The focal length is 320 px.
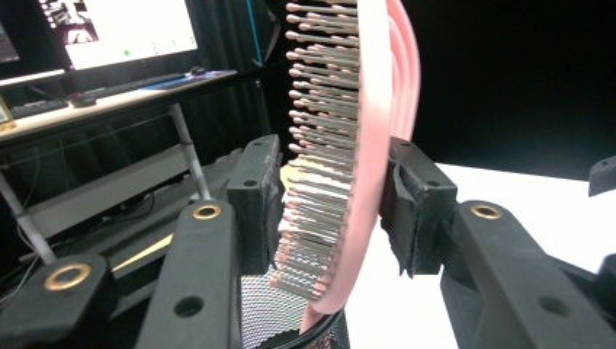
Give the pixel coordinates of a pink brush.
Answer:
(342,146)

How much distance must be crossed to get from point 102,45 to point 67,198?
681mm

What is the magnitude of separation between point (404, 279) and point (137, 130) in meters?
1.702

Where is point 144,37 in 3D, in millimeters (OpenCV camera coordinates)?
(-747, -632, 1441)

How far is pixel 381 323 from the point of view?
9.59 inches

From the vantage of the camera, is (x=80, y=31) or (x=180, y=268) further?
(x=80, y=31)

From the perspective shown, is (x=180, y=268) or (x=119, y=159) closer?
(x=180, y=268)

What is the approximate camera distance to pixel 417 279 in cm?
27.7

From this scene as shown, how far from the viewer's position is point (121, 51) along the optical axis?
1.384 m

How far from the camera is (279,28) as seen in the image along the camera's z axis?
128.0cm

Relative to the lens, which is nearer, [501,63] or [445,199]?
[445,199]

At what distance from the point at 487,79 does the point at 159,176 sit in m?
1.558

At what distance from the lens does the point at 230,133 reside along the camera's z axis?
2.237 metres

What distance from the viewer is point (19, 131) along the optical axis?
81.0 cm

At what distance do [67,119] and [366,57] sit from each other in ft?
3.455

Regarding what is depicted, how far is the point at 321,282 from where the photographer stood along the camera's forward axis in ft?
0.354

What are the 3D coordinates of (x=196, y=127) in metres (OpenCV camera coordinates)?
(-0.707, -0.303, 2.029)

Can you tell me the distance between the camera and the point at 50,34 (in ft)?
3.934
